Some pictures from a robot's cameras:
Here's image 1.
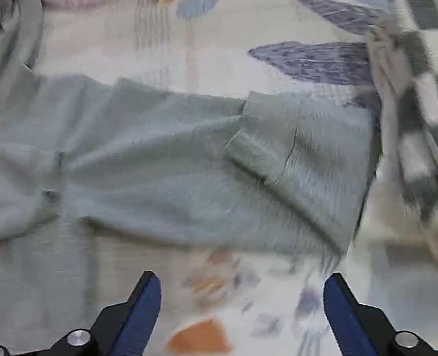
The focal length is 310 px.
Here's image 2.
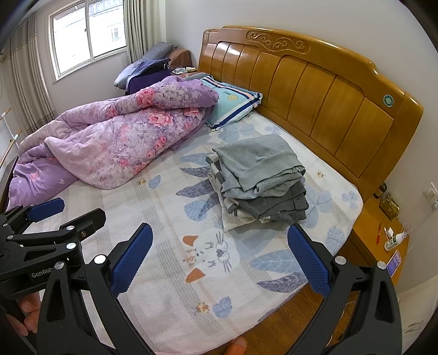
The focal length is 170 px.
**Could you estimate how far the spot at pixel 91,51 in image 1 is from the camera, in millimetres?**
416 mm

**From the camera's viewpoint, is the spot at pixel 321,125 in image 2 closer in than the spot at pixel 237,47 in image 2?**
yes

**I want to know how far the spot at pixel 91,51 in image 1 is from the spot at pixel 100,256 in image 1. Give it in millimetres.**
296 mm

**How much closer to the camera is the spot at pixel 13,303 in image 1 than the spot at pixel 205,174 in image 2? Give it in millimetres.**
376 mm

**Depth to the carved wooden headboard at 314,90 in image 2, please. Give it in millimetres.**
695 mm

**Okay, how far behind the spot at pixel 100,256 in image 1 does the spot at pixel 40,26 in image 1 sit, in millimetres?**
123 mm

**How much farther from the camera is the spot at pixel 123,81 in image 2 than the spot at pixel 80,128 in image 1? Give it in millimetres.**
1428 mm

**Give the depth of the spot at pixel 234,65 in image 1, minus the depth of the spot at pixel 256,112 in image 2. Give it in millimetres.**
-715 mm

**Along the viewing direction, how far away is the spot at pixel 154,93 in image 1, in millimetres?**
373 mm

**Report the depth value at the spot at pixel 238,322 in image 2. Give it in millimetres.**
354 mm

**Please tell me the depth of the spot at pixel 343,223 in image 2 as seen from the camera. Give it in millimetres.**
542 mm

